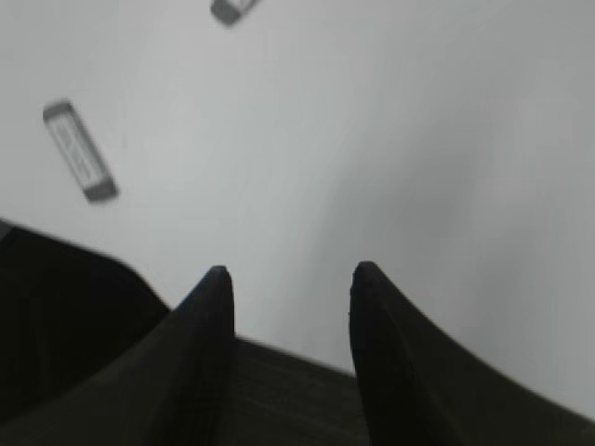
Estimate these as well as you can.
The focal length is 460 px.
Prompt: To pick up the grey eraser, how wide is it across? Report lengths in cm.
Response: 1.8 cm

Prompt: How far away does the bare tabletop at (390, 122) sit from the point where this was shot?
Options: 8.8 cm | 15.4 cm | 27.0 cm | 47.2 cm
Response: 27.0 cm

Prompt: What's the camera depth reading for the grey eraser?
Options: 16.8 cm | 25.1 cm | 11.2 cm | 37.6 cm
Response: 25.1 cm

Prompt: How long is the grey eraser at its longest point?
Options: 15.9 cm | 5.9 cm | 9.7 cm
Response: 5.9 cm

